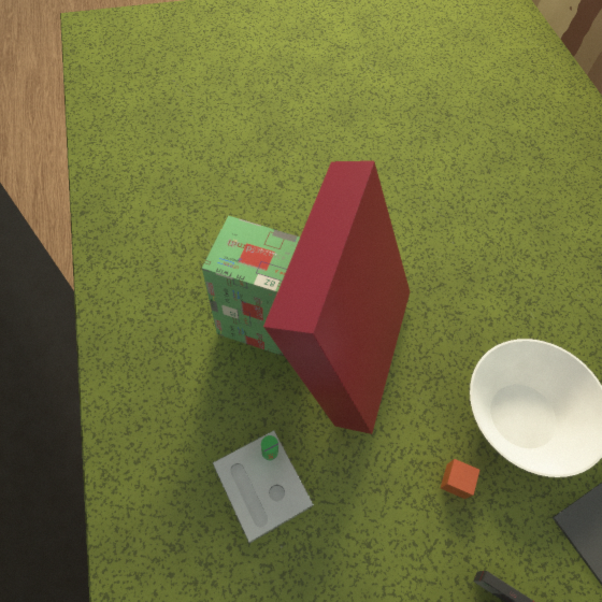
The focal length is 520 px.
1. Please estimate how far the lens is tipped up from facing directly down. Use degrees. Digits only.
29
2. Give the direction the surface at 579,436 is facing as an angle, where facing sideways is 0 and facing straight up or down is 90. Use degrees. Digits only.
39
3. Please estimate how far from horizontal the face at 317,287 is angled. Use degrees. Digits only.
22
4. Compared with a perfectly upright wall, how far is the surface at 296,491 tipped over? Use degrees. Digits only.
90
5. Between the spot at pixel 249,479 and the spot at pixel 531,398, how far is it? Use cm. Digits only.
31.0
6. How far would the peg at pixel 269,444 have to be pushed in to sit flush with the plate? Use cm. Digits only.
3.3
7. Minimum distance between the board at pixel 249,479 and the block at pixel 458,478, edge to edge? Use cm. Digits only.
12.7
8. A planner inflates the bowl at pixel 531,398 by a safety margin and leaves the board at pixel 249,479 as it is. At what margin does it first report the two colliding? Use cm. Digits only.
17.4
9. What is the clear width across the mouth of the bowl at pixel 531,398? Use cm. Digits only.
13.5
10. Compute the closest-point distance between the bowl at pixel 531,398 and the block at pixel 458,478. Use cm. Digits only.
2.6
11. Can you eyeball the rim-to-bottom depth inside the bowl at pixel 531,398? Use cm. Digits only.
4.1
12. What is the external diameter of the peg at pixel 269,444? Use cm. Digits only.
1.6
